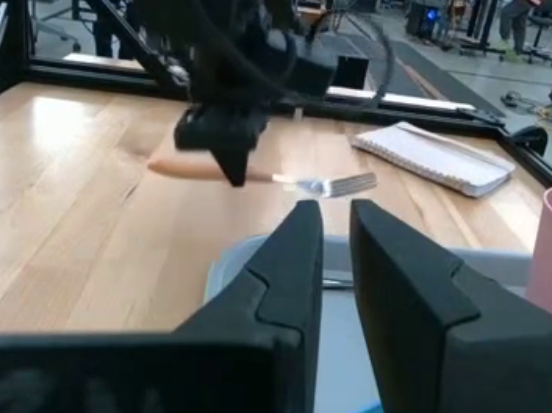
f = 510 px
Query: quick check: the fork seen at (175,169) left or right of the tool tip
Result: Left
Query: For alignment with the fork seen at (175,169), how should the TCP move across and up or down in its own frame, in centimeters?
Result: 13.3 cm left and 15.3 cm down
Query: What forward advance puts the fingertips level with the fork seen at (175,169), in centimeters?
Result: 37.5 cm
